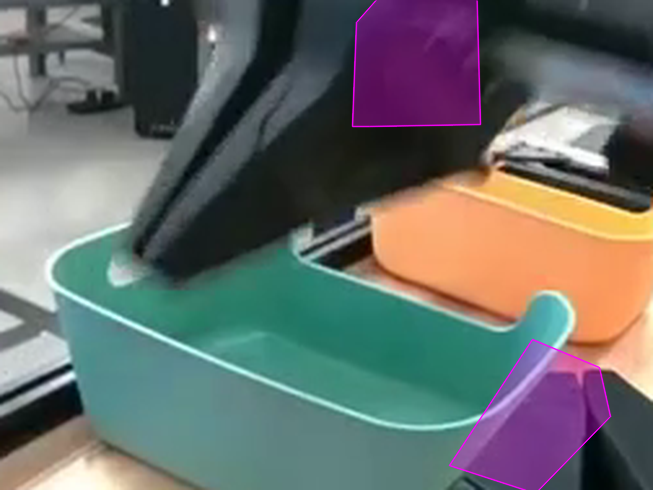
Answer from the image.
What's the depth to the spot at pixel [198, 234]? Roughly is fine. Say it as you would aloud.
nineteen centimetres
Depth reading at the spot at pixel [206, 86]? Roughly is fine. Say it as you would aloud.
twenty centimetres
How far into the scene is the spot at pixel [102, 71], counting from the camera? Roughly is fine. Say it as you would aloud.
four hundred twenty centimetres
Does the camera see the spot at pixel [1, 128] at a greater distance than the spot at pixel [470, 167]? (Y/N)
Y
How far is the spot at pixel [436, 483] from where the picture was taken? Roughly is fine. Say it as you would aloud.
twenty-nine centimetres
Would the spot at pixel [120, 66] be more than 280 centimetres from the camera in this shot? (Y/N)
Y
